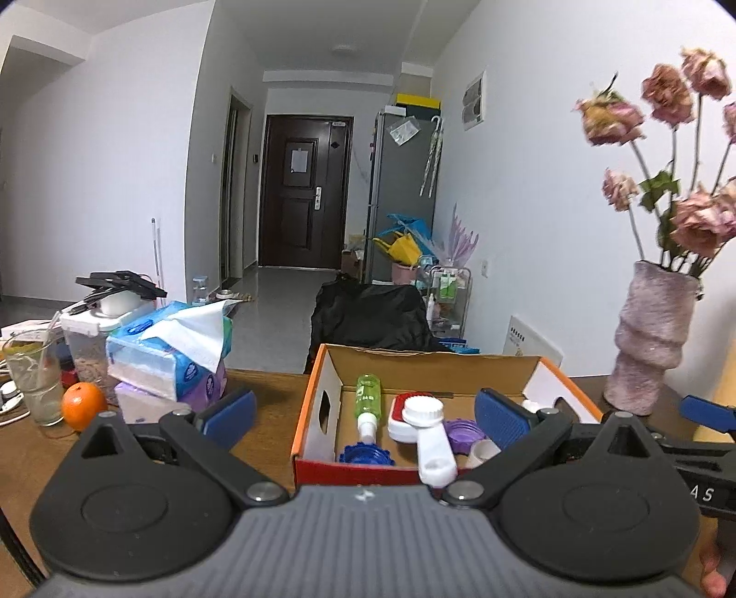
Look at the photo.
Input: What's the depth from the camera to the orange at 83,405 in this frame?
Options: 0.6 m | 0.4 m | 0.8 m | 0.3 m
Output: 0.3 m
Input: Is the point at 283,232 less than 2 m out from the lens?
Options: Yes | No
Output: No
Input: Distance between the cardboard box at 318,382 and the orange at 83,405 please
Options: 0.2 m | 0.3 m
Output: 0.3 m
